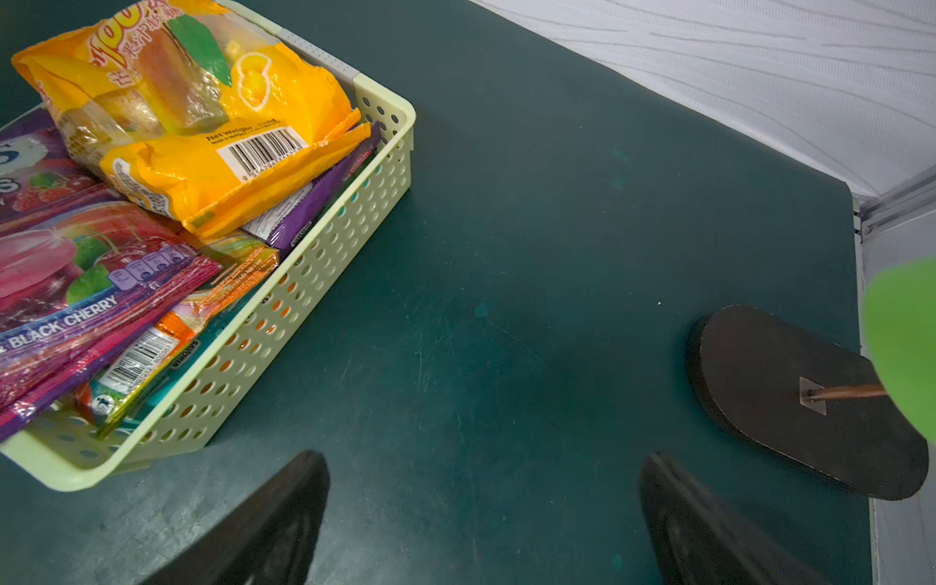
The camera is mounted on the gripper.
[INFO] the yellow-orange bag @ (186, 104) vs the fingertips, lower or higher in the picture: higher
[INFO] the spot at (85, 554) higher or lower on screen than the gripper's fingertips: lower
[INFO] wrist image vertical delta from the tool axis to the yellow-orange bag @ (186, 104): 4in up
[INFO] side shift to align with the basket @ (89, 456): 8in to the left
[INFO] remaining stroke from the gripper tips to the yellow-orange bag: 6in
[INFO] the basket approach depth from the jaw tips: 2in
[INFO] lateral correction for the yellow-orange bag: 7in to the left
